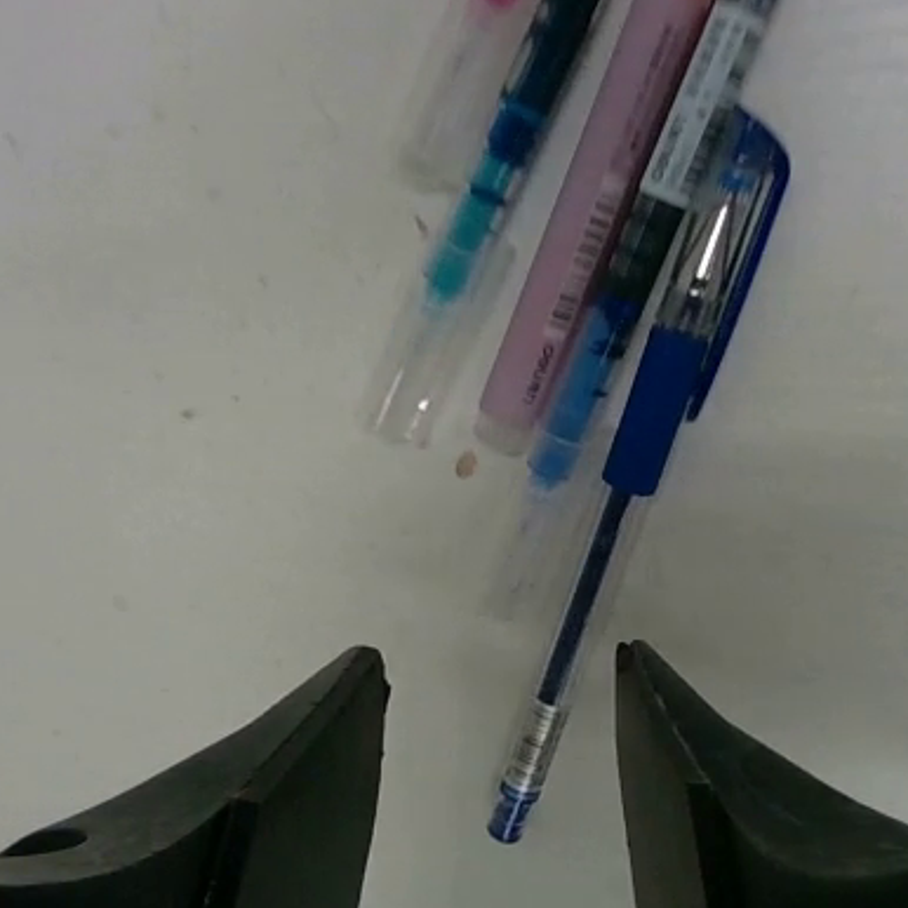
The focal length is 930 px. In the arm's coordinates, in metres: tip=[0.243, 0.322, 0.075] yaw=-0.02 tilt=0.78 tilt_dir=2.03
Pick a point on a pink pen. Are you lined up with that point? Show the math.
Pink pen: at (671, 5)
Spot straight below the gripper: (589, 603)
Gap right in the picture ≈ 0.018 m
Gap up in the picture ≈ 0.103 m
Picture right, in the arm's axes = (cos(yaw), sin(yaw)) = (cos(-0.02), sin(-0.02)) = (1.000, -0.020)
Picture up, in the arm's axes = (-sin(yaw), cos(yaw)) = (0.020, 1.000)
Move = gap right * picture right + gap up * picture up = 0.018 * (1.000, -0.020) + 0.103 * (0.020, 1.000) = (0.020, 0.103) m
Target = tip + move = (0.243, 0.322) + (0.020, 0.103) = (0.263, 0.425) m
Distance to move = sqrt(0.020^2 + 0.103^2) = 0.105 m
Lined up (within 0.02 m)? 0.105 >= 0.02, so no
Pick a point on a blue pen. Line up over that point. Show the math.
Blue pen: at (728, 231)
Spot straight below the gripper: (589, 603)
Gap right in the picture ≈ 0.028 m
Gap up in the picture ≈ 0.068 m
Picture right, in the arm's axes = (cos(yaw), sin(yaw)) = (cos(-0.02), sin(-0.02)) = (1.000, -0.020)
Picture up, in the arm's axes = (-sin(yaw), cos(yaw)) = (0.020, 1.000)
Move = gap right * picture right + gap up * picture up = 0.028 * (1.000, -0.020) + 0.068 * (0.020, 1.000) = (0.029, 0.067) m
Target = tip + move = (0.243, 0.322) + (0.029, 0.067) = (0.272, 0.389) m
Distance to move = sqrt(0.029^2 + 0.067^2) = 0.073 m
Lined up before the move (within 0.02 m)? 0.073 >= 0.02, so no
